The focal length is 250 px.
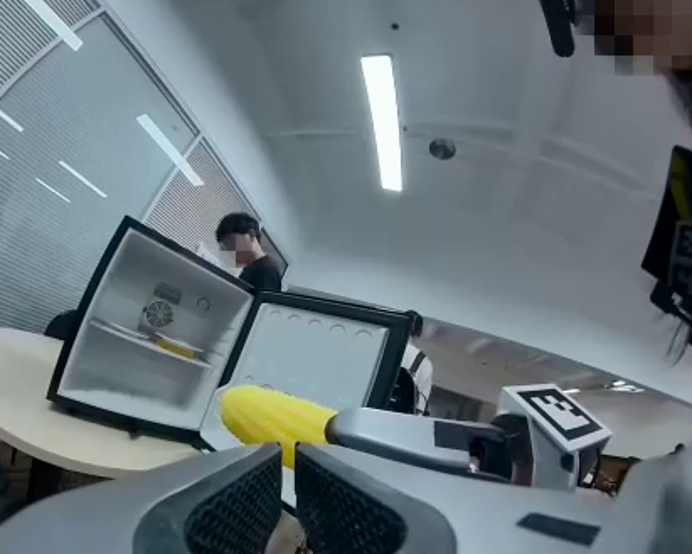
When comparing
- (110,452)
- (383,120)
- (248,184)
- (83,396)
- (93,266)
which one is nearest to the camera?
(110,452)

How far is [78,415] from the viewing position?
0.309 m

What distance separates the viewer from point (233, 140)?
193.7 centimetres

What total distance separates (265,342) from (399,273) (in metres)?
2.496

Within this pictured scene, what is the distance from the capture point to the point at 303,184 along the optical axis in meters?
3.105

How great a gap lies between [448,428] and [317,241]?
328.7 centimetres

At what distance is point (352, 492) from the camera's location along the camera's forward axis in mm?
63

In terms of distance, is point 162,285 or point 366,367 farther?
point 162,285

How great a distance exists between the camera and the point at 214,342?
657 millimetres

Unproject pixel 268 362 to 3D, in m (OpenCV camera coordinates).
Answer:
(-0.173, 0.197, 0.538)

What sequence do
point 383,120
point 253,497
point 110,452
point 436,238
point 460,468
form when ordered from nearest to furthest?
point 253,497, point 460,468, point 110,452, point 383,120, point 436,238

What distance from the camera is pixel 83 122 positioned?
0.800 meters

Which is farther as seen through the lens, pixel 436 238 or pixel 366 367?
pixel 436 238

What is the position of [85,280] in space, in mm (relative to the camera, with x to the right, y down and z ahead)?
(-1427, -35, 956)

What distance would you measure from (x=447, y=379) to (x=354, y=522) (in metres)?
3.653

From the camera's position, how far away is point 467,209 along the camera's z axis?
2.938m

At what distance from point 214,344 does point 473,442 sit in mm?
709

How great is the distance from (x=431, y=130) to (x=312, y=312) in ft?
8.063

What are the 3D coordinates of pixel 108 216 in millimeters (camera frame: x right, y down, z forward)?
(-1315, -407, 1056)

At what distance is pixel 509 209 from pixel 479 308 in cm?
114.1

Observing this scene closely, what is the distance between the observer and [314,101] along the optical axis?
91.39 inches

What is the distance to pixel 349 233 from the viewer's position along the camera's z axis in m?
3.281

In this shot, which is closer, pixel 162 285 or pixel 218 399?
pixel 218 399
